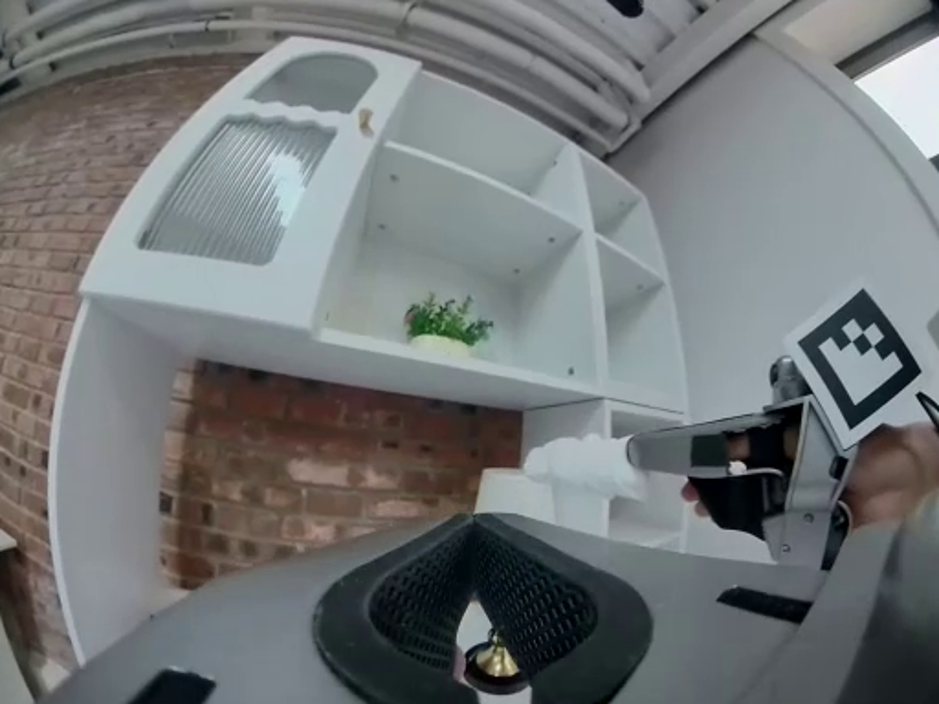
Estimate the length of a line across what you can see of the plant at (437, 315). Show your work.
True size ≈ 16.3 cm
Opposite edges: (408, 311), (491, 324)
Size in pixels = √((491 − 408)² + (324 − 311)²) = 84 px
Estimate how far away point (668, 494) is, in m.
0.500
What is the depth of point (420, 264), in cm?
58.3
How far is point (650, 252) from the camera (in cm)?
62.6
